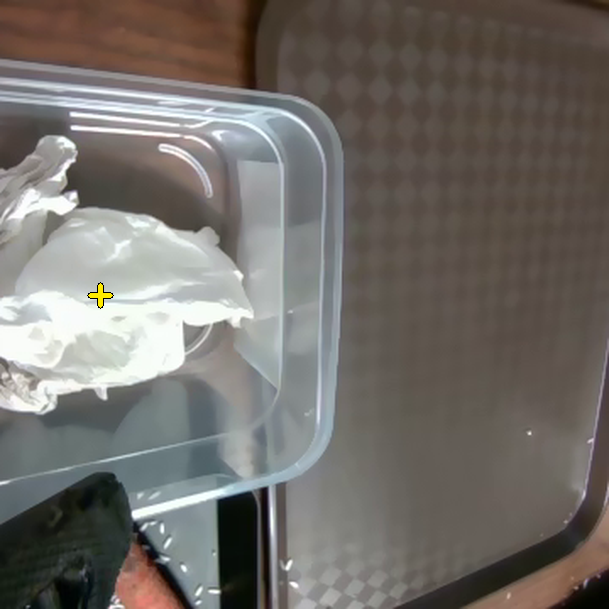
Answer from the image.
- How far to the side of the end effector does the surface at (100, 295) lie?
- 3.6 in left.
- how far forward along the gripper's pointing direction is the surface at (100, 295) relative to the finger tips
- ~3.8 in.
